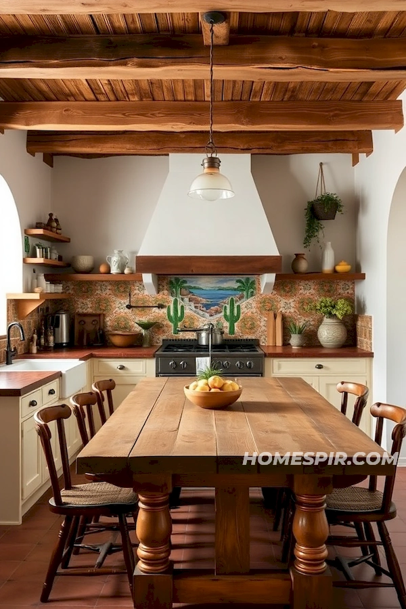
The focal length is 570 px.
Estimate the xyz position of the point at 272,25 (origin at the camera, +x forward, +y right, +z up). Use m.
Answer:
(3.28, 0.40, 1.61)

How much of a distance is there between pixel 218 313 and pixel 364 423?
1.79 meters

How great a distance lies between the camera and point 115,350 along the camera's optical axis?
5.35m

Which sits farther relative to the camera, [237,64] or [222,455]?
[237,64]

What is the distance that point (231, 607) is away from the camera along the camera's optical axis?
2518 mm

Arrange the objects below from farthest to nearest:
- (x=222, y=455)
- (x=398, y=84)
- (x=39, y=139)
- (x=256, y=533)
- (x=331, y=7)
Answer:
(x=39, y=139), (x=398, y=84), (x=256, y=533), (x=331, y=7), (x=222, y=455)

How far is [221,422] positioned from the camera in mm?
2619

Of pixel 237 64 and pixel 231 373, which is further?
pixel 231 373

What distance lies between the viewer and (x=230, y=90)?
423cm

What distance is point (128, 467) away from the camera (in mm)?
2080

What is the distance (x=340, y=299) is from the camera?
5668 millimetres

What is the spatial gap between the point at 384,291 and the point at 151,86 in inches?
98.9

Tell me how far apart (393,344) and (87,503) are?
121 inches

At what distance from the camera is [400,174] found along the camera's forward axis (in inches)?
172

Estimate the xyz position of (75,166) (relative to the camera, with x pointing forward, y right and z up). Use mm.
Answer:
(5855, -1318, 1430)

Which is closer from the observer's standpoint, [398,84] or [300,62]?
[300,62]

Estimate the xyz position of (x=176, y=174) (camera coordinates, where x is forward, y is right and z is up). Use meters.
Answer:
(5.36, -0.25, 1.22)

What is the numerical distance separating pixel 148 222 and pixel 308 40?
2.82 metres

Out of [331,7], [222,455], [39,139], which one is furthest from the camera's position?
[39,139]

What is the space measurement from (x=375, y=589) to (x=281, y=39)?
3.05 m

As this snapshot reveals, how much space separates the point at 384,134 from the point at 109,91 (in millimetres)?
2311

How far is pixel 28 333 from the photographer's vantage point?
519cm

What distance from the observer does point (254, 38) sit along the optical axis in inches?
134
